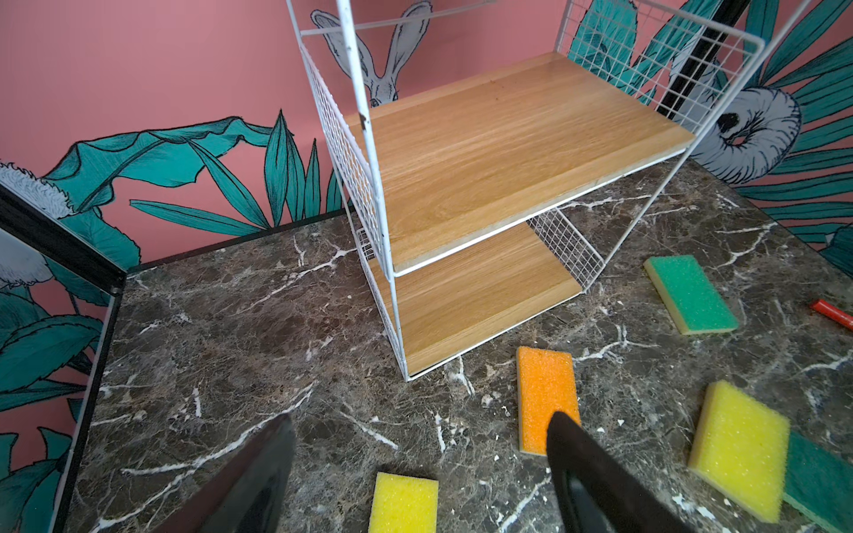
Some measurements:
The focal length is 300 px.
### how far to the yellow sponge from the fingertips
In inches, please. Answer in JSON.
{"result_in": 11.6}

